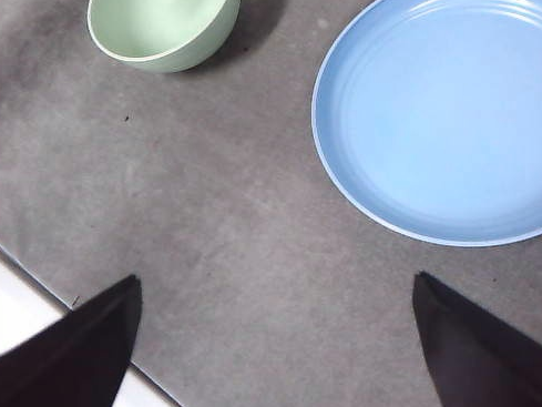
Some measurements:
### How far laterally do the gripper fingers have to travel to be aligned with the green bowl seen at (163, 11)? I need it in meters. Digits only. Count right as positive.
-0.105

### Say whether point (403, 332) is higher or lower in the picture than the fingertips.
lower

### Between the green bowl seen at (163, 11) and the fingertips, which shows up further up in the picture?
the green bowl seen at (163, 11)

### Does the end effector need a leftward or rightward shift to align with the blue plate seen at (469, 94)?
right

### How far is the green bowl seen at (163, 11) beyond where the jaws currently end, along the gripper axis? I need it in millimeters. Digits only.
383

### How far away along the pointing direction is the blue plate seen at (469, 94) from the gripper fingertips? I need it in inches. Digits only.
9.4

